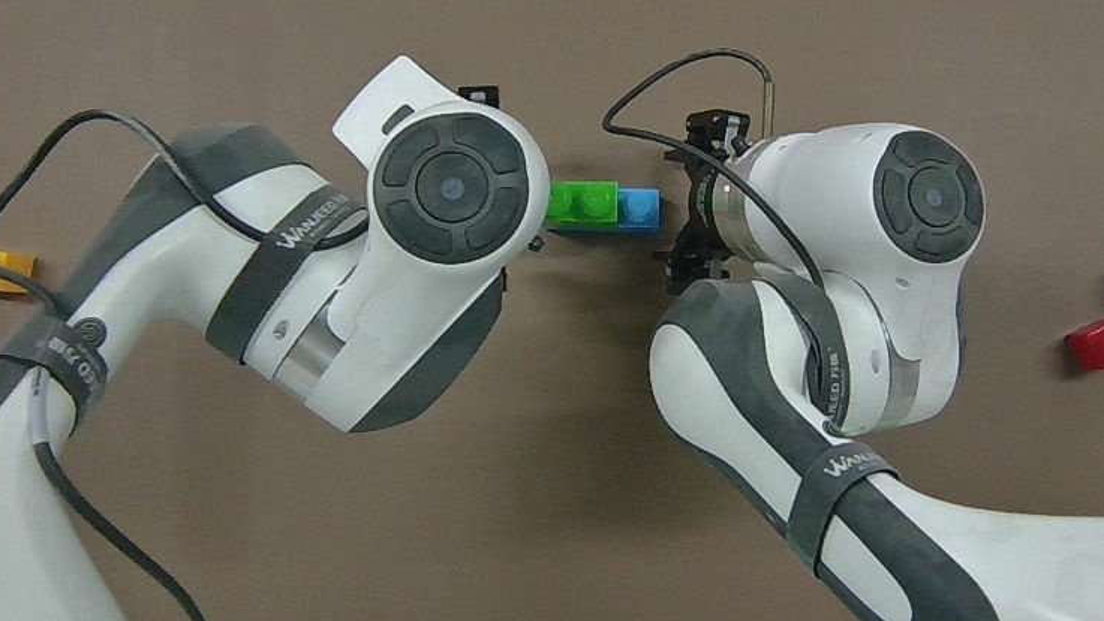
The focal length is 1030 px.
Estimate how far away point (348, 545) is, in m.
0.828
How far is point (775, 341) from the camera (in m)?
0.530
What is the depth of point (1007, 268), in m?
0.850
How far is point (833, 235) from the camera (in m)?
0.553
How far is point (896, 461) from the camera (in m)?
0.838
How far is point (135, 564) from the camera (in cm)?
81.9
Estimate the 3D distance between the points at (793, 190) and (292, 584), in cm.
53.4
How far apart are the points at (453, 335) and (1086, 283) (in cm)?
58.1
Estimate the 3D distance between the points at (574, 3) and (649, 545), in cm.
45.6
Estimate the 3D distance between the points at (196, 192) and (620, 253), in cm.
42.9
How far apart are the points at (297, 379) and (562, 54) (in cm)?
45.2
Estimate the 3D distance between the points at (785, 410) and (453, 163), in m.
0.198
